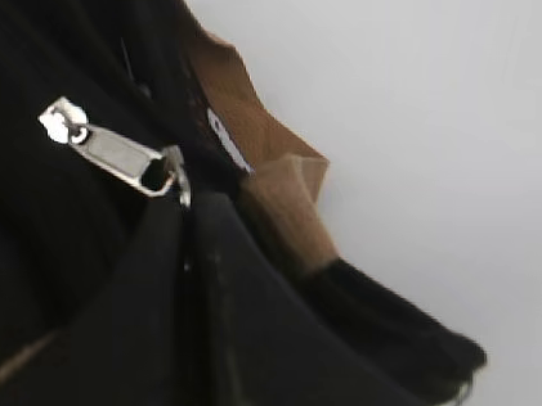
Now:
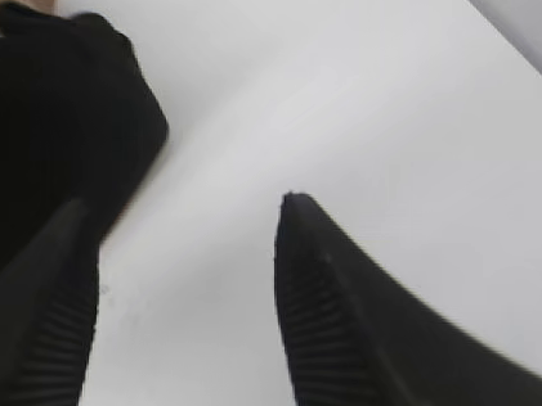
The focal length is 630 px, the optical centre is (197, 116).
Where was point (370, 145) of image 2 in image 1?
out of view
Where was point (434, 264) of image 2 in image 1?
out of view
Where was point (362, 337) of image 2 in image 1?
on the gripper
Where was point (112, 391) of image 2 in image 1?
out of view
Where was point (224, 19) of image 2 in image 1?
[444, 179]
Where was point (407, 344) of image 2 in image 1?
on the gripper
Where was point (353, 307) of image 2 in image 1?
on the gripper
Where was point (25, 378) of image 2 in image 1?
on the gripper
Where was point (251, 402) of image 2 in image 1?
out of view
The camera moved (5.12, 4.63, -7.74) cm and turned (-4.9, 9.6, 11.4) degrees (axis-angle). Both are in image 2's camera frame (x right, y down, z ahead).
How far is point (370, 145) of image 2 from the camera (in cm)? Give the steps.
In image 1: out of view, so can't triangulate
Depth by eye ≈ 37.7 cm
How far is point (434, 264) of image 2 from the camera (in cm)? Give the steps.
In image 1: out of view, so can't triangulate
Depth by eye ≈ 35.7 cm
